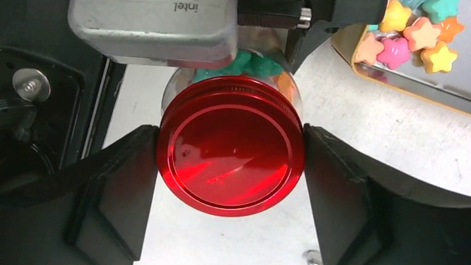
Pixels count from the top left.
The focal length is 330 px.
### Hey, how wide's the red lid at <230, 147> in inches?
Probably around 2.3in.

